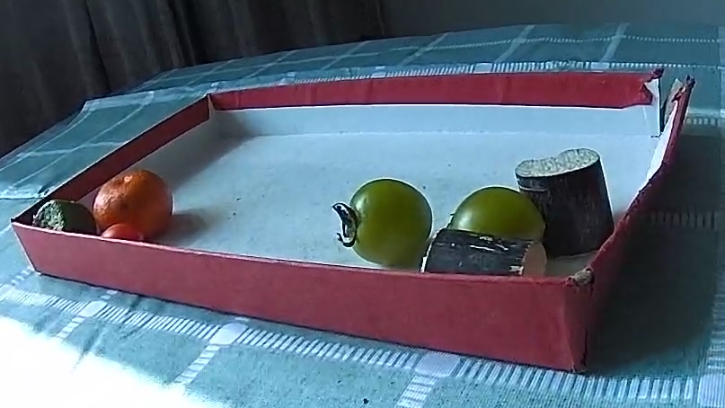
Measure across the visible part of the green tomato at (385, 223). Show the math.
Real size ≈ 3.5 cm
Edges: (341, 223), (431, 223)
Apparent size = 431 - 341 = 90 px
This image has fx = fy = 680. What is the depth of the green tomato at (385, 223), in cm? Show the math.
Distance = focal length * real size / apparent size = 680 * 3.5 / 90 = 26.4 cm
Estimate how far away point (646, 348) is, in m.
0.205
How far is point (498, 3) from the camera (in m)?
1.213
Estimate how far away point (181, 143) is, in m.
0.439
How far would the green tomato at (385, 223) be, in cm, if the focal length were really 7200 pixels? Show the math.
Distance = focal length * real size / apparent size = 7200 * 3.5 / 90 = 280.0 cm
